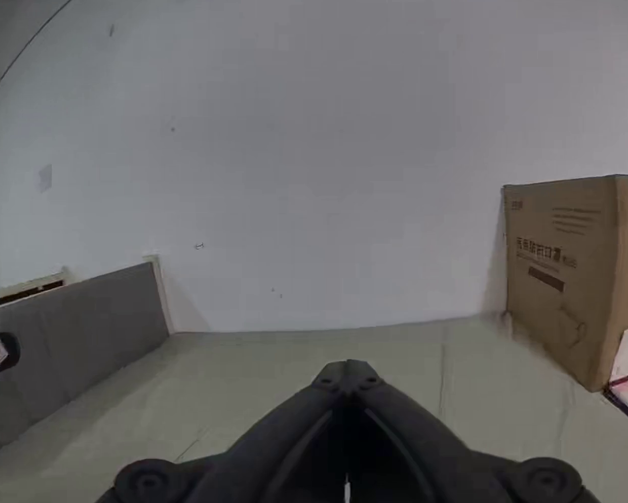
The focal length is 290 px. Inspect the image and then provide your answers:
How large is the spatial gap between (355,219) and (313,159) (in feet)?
0.914

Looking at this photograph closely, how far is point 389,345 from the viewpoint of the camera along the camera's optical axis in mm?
903

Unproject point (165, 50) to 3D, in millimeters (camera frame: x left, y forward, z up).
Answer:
(789, 1120, 1006)

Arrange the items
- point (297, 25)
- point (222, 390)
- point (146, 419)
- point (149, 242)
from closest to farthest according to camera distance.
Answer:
point (146, 419), point (222, 390), point (297, 25), point (149, 242)

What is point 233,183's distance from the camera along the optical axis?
1138 millimetres

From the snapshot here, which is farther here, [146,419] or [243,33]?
[243,33]

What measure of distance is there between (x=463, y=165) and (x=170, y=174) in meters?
1.244

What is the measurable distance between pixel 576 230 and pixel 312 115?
3.146 feet

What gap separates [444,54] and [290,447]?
126.0 cm

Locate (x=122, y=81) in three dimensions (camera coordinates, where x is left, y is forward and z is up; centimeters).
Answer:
(108.9, 119.8, 91.8)

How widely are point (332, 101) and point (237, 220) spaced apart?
60.8 cm

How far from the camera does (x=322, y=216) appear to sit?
3.553 ft

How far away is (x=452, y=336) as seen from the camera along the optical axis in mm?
869

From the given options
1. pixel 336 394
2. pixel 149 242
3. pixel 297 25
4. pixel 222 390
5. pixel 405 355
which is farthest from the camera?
pixel 149 242

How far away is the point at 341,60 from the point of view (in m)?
0.967

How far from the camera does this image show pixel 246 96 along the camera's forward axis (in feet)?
3.509

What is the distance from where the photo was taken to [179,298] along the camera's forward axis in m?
1.281

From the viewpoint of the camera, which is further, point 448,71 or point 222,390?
point 448,71

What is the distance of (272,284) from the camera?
1166 millimetres

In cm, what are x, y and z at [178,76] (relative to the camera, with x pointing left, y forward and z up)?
(66.8, 112.3, 82.0)

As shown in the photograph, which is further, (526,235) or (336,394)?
(526,235)

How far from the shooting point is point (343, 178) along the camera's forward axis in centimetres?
104.5

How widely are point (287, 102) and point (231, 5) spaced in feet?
2.158
